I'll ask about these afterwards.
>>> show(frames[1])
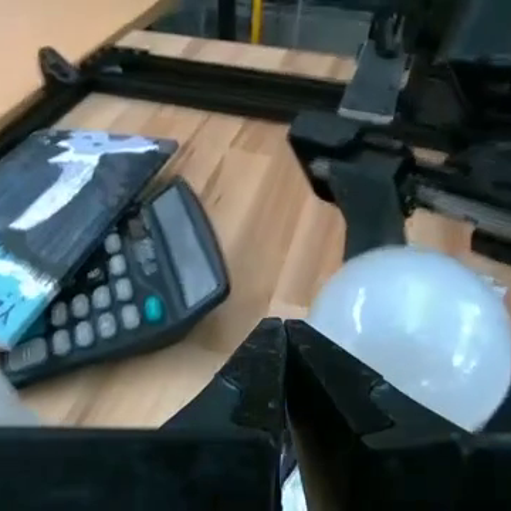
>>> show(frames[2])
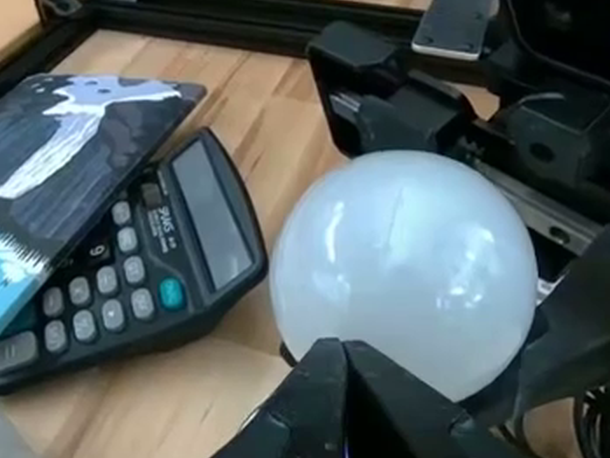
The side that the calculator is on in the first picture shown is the left.
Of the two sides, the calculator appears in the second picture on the left.
